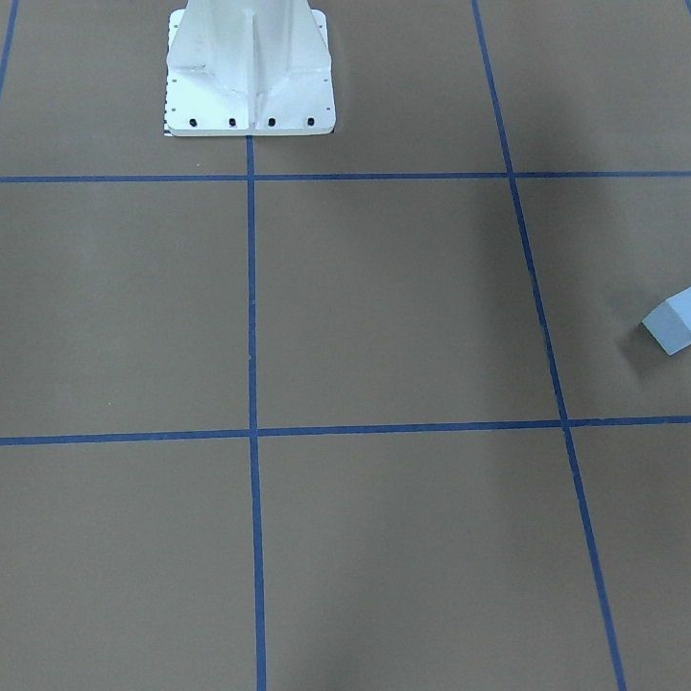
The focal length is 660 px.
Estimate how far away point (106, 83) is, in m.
1.06
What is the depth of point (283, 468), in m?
0.81
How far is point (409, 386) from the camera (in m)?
0.87
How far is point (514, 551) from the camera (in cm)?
78.6
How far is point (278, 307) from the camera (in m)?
0.91
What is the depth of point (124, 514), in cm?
78.1
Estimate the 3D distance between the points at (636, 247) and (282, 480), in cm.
62.4
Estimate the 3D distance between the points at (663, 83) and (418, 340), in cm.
66.9
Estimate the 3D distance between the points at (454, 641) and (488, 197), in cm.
62.7
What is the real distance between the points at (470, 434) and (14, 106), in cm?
83.4
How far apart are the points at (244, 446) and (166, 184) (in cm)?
41.8
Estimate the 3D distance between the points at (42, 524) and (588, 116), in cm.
100.9
